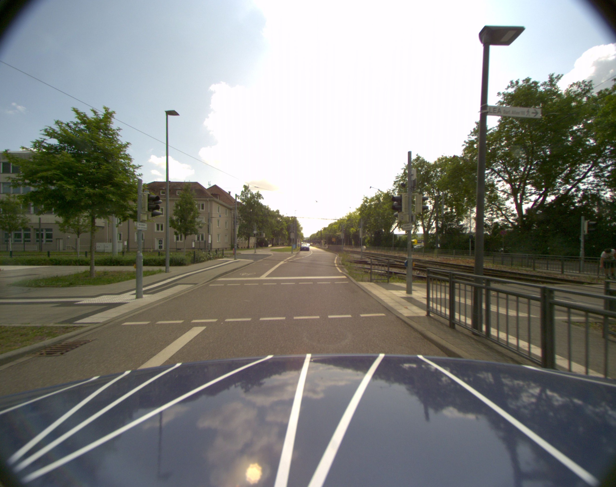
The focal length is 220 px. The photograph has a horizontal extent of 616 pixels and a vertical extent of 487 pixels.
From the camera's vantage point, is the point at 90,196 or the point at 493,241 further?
the point at 493,241

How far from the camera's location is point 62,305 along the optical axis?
6113mm

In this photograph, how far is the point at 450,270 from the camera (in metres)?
11.4

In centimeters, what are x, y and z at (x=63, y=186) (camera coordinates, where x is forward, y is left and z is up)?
(835, 950, 231)

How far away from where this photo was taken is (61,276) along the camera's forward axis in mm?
10761

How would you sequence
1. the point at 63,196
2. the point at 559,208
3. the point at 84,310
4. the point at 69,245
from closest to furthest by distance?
the point at 84,310 < the point at 63,196 < the point at 559,208 < the point at 69,245

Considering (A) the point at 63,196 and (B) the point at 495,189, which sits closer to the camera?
(A) the point at 63,196

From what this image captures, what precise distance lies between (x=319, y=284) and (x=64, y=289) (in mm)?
9835

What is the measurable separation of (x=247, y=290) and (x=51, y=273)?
12.2 m

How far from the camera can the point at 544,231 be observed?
2306 centimetres

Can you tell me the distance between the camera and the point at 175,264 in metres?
14.6

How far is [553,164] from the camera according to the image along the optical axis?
2227 cm

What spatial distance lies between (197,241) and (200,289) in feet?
124

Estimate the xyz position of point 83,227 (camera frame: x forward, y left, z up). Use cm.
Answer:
(1829, 1908, 155)

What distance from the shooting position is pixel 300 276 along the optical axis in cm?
1077

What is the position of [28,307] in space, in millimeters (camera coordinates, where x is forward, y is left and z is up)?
(6011, 7796, -1696)

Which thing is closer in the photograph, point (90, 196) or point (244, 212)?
point (90, 196)

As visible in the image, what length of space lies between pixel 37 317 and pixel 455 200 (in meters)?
51.9

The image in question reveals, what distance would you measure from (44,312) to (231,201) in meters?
61.0

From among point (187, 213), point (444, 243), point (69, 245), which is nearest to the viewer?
point (187, 213)

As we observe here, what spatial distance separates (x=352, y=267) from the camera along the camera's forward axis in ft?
36.3

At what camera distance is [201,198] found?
40814mm

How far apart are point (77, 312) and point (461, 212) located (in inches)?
2131
